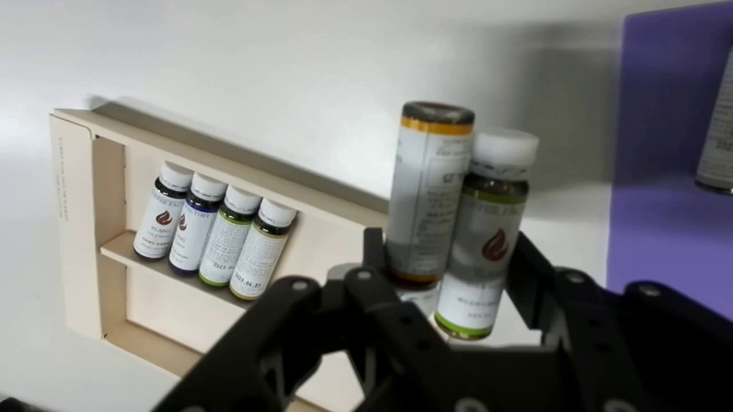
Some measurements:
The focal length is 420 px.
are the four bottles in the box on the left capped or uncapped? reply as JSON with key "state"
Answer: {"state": "capped"}
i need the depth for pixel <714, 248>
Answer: Its depth is about 20.5 centimeters.
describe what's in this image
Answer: A black gripper holds small labelled bottles over a pale surface, with a cream box holding four more white-capped bottles on the left and a purple area on the right.
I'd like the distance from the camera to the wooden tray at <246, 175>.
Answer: The camera is 25.5 centimeters from the wooden tray at <246, 175>.
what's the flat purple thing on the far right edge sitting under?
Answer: part of a labelled bottle
